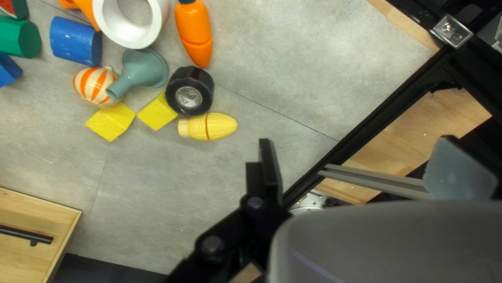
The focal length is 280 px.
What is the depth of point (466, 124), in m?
0.38
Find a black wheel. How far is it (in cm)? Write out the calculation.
Pixel: (190, 91)
Edge pixels: (168, 82), (212, 99)
Span in pixels = √((212 − 168)² + (99 − 82)²) = 47 px
Actual span ≈ 5.4 cm
Distance from the camera = focal length × actual span / span in pixels = 280 × 5.4 / 47 = 32.2 cm
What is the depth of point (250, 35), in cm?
31.2
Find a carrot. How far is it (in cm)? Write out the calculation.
Pixel: (194, 34)
Edge pixels: (179, 37), (211, 30)
Span in pixels = √((211 − 179)² + (37 − 30)²) = 33 px
Actual span ≈ 3.3 cm
Distance from the camera = focal length × actual span / span in pixels = 280 × 3.3 / 33 = 28.0 cm
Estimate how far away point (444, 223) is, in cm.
7.5
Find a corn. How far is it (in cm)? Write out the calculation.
Pixel: (209, 126)
Edge pixels: (177, 127), (237, 125)
Span in pixels = √((237 − 177)² + (127 − 125)²) = 60 px
Actual span ≈ 7.9 cm
Distance from the camera = focal length × actual span / span in pixels = 280 × 7.9 / 60 = 36.9 cm
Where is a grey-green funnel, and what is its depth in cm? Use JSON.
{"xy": [140, 71], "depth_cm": 32.0}
